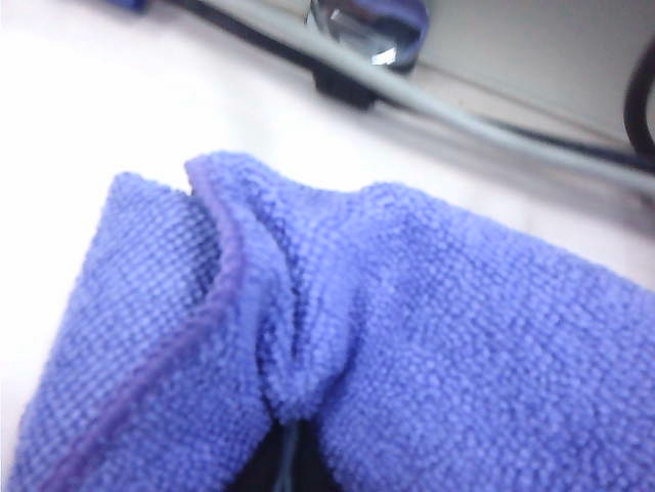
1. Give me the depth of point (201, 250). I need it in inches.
3.1 inches
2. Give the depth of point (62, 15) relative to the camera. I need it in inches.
5.4 inches
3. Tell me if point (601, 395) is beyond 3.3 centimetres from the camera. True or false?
true
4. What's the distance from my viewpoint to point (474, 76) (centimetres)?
16.0 centimetres
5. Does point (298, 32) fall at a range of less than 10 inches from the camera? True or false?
true
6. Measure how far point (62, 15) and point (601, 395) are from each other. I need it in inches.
6.5 inches
